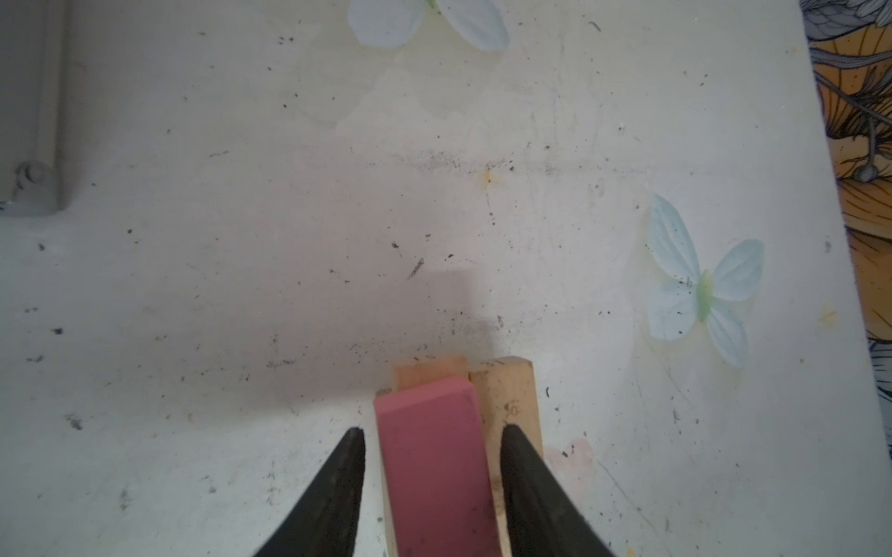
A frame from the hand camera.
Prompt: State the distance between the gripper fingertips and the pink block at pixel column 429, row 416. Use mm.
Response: 15

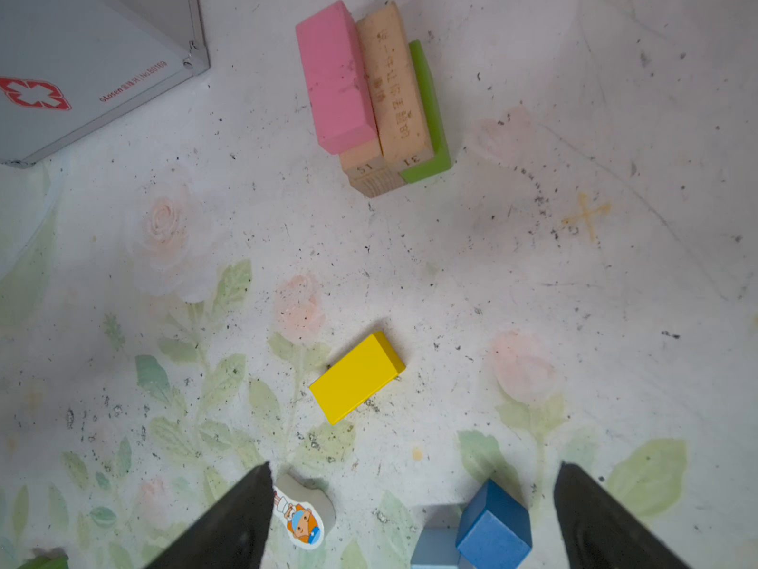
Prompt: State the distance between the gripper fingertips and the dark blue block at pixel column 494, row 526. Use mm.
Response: 108

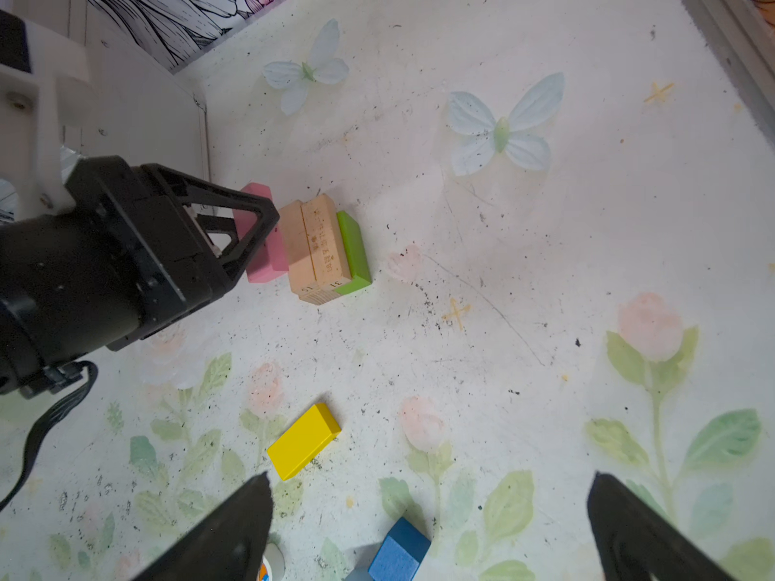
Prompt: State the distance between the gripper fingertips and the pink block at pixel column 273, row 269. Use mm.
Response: 199

